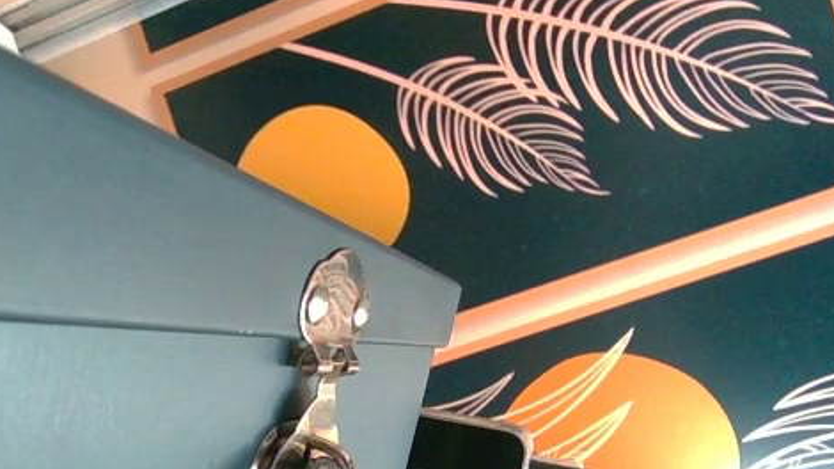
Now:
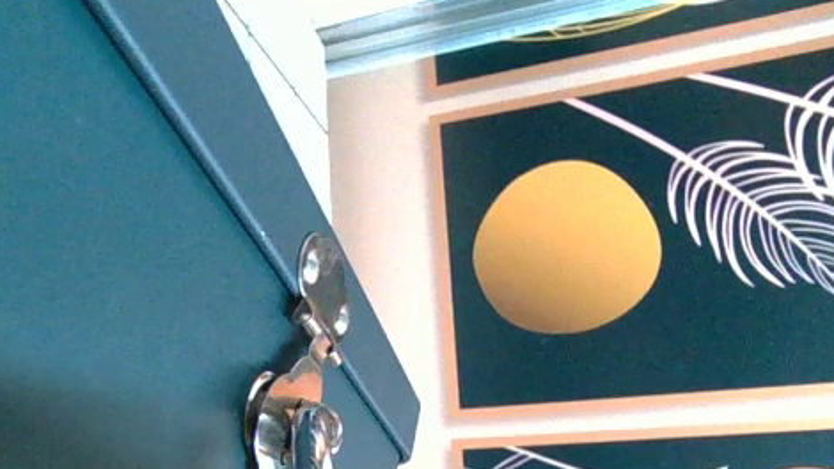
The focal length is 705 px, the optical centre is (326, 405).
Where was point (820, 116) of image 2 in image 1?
[516, 21]
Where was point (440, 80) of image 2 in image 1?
[152, 47]
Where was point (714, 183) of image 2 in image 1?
[439, 104]
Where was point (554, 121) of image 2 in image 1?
[275, 69]
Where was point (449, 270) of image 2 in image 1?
hidden
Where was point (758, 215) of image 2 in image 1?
[485, 127]
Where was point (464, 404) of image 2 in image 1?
hidden
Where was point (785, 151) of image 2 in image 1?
[494, 61]
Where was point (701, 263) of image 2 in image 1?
[446, 183]
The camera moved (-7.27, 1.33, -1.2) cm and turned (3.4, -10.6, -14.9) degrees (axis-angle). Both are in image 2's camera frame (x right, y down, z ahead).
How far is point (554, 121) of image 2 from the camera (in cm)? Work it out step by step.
Same point in image 1: (275, 69)
Lens distortion: small
With the camera's turn undone = (275, 69) rotated by (-3.4, 10.6, 14.9) degrees = (486, 129)
Shift in x = 486 - 554 = -68 px
Pixels from centre = 486 - 326 = 160 px
Depth = (focal length * move right - pixels from centre * move ahead) / shift = (705 * (-7.27) - 160 * (-1.2)) / (-68) = (-5125.35 - (-192)) / (-68) = -4933.35 / (-68) = 72.5 cm
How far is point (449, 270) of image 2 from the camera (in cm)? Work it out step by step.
Same point in image 1: hidden, so can't triangulate
Estimated depth: about 74.2 cm
